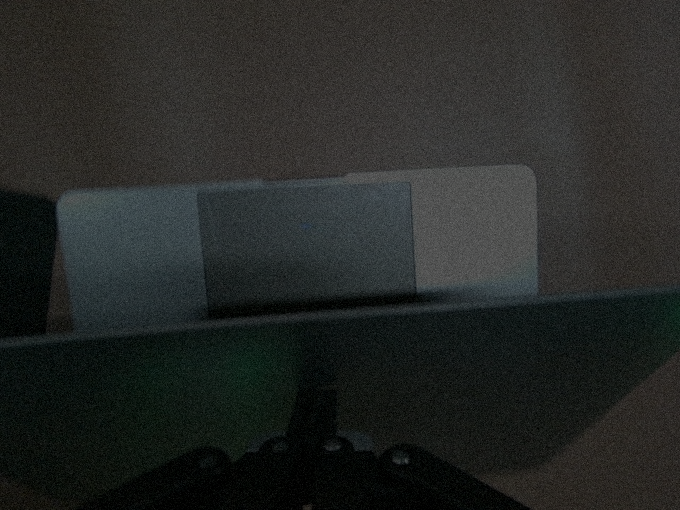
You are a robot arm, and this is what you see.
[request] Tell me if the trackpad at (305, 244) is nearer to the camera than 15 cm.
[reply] No
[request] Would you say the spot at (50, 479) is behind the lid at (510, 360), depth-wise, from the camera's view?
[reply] Yes
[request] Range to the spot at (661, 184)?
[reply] 28 cm
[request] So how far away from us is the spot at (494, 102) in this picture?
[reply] 27 cm
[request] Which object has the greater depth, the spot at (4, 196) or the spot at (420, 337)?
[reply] The spot at (4, 196)
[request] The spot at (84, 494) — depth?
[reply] 23 cm
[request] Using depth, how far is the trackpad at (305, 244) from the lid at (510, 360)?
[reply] 14 cm
